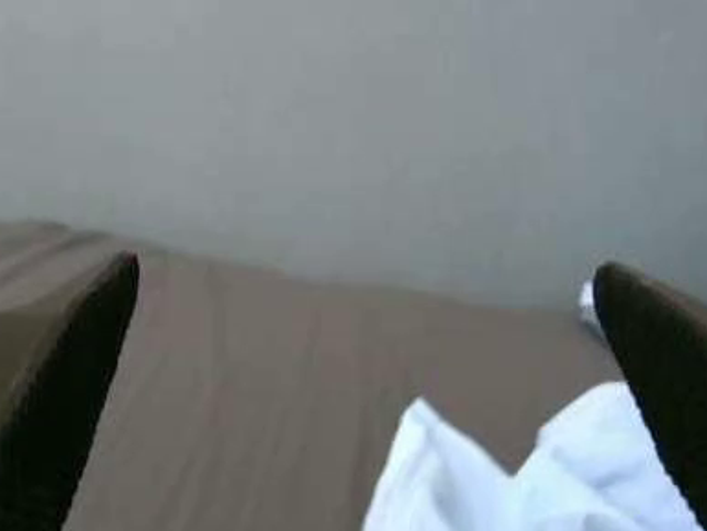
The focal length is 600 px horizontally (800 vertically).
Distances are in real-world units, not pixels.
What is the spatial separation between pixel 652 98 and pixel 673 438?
2.127 feet

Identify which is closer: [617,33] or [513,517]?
[513,517]

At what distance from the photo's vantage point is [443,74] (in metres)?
0.692

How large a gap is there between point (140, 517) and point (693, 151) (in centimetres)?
63.4

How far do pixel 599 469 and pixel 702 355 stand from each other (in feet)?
1.176

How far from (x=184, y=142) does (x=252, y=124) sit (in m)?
0.090

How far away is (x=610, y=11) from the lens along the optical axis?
0.663 m

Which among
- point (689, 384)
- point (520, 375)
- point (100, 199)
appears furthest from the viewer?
point (100, 199)

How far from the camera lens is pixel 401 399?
20.74 inches

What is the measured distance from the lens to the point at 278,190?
737 mm

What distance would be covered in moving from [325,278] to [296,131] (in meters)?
0.141

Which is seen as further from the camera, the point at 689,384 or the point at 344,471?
the point at 344,471

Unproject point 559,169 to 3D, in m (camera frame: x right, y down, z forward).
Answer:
(0.235, -0.082, 0.701)

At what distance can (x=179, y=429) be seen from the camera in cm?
47.1

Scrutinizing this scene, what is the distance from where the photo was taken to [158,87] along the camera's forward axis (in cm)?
72.8

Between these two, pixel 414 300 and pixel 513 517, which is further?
pixel 414 300

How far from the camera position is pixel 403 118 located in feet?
2.316

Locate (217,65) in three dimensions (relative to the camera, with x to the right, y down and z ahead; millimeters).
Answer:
(-165, -181, 715)

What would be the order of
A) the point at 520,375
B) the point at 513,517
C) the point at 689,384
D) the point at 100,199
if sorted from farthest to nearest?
the point at 100,199 > the point at 520,375 > the point at 513,517 > the point at 689,384

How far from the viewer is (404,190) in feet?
2.368

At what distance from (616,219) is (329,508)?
455 millimetres

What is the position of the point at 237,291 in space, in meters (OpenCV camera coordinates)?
(-0.127, 0.021, 0.642)

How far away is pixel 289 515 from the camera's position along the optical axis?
42.1 cm
